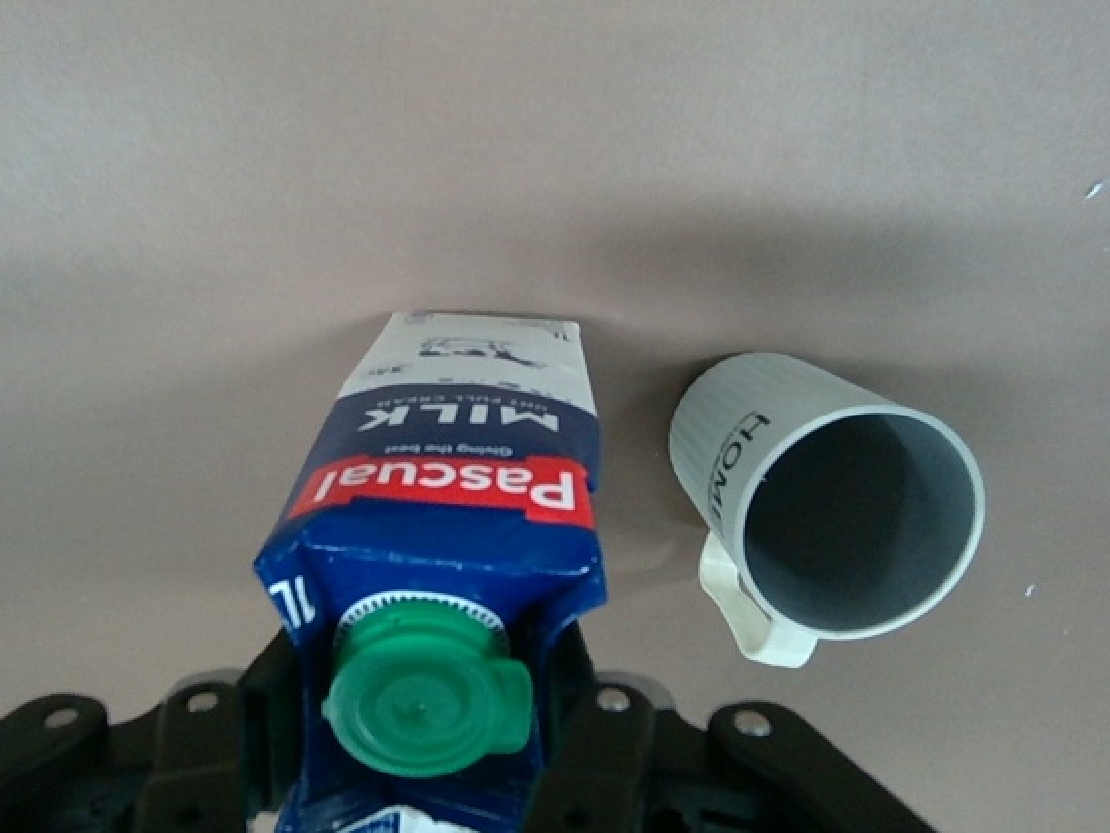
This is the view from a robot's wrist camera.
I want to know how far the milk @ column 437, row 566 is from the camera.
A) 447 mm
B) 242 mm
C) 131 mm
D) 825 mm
C)
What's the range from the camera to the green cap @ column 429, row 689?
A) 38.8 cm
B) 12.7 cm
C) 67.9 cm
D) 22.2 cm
B)
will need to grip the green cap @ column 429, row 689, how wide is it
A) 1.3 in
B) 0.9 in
A)
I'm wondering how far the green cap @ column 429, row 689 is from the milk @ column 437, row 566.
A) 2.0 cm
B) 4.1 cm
A)
